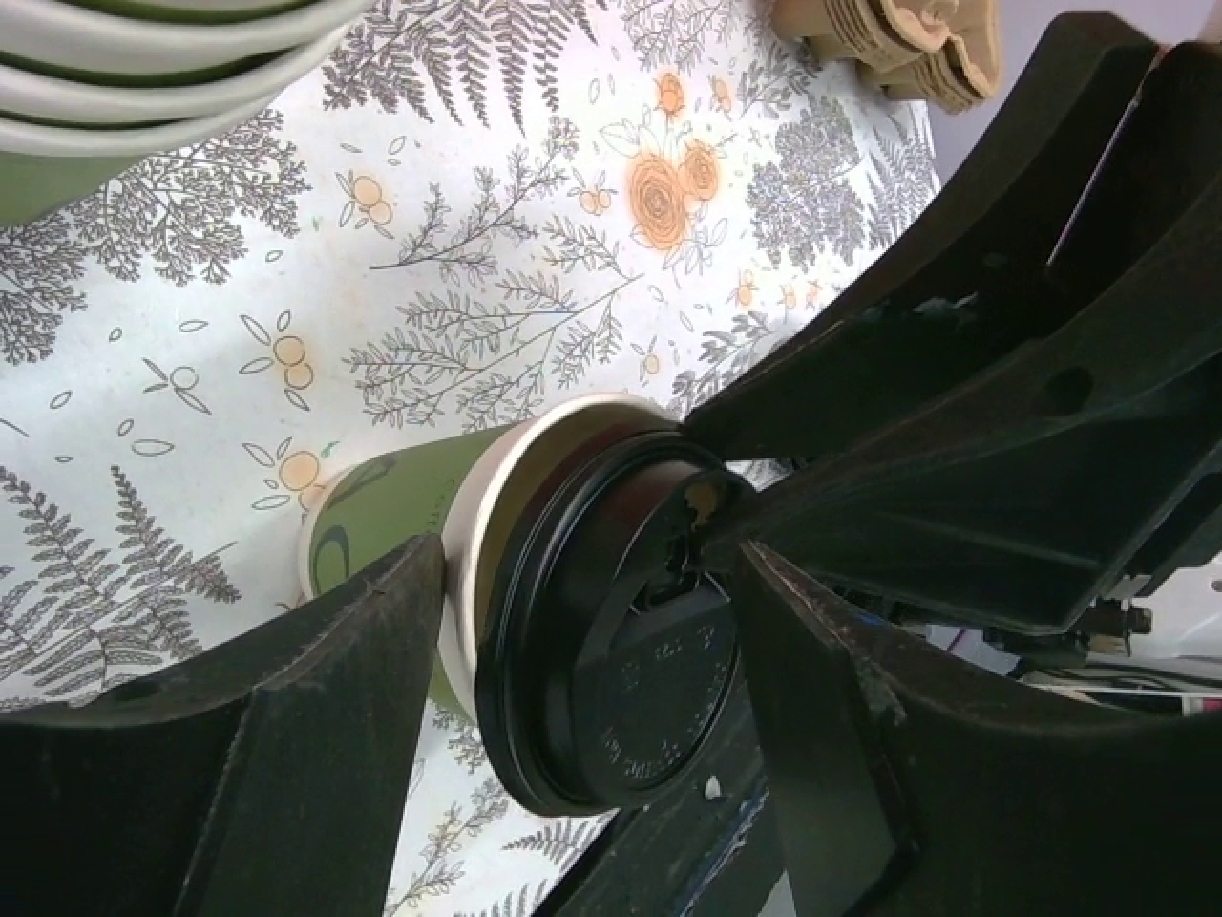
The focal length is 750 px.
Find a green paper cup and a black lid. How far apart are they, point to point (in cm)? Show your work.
Green paper cup: at (464, 488), depth ≈ 14.8 cm
Black lid: at (608, 644), depth ≈ 14.1 cm
Difference in the image plane ≈ 4.1 cm
Depth difference = 14.8 − 14.1 = 0.7 cm
Total distance = √(difference in the image plane² + depth difference²) = √(4.1² + 0.7²) = 4.2 cm
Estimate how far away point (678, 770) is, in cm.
16.6
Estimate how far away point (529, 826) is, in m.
0.292
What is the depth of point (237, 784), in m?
0.063
